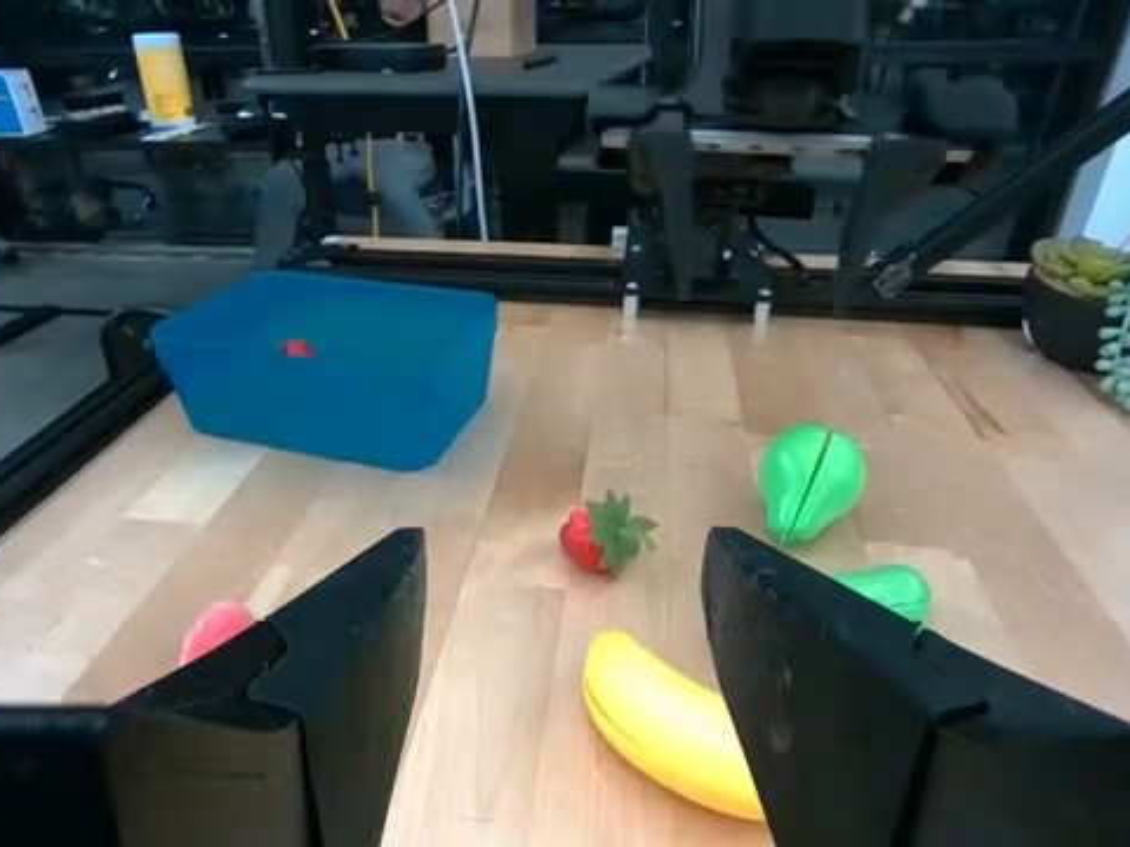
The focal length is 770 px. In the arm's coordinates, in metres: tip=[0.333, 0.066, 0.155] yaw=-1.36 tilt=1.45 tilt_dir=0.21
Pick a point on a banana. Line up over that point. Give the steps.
Banana: at (672, 718)
Spot straight below the gripper: below the picture
Gap right in the picture: about 0.044 m
Gap up in the picture: about 0.092 m
Picture right, in the arm's axes = (cos(yaw), sin(yaw)) = (cos(-1.36), sin(-1.36)) = (0.209, -0.978)
Picture up, in the arm's axes = (-sin(yaw), cos(yaw)) = (0.978, 0.209)
Move = gap right * picture right + gap up * picture up = 0.044 * (0.209, -0.978) + 0.092 * (0.978, 0.209) = (0.099, -0.024) m
Target = tip + move = (0.333, 0.066) + (0.099, -0.024) = (0.432, 0.042) m
Distance to move = sqrt(0.099^2 + (-0.024)^2) = 0.102 m
Already lined up (within 0.02 m)? 0.102 >= 0.02, so no
